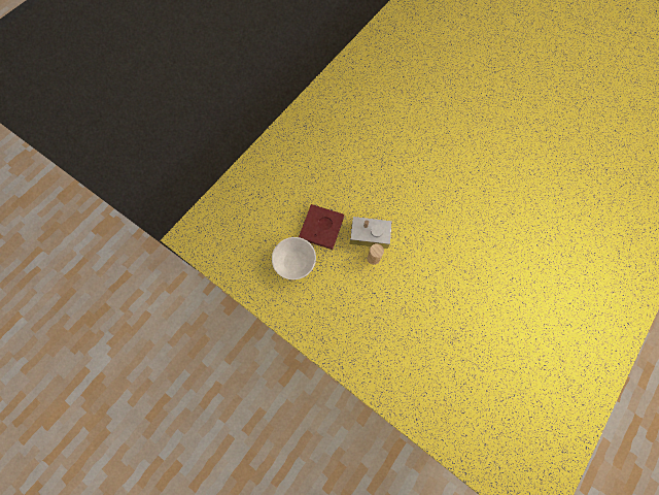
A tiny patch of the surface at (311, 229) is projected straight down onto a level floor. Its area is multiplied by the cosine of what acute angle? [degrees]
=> 1°
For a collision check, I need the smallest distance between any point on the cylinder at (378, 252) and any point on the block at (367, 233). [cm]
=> 1.5 centimetres
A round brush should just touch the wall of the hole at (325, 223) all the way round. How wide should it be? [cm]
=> 4.0 centimetres
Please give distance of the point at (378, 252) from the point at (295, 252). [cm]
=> 23.2 centimetres
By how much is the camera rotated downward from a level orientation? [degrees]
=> 71°
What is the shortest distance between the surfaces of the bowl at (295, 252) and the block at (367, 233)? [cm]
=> 10.1 centimetres
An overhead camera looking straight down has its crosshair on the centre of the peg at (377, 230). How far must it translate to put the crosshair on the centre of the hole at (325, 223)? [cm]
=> 14.4 centimetres
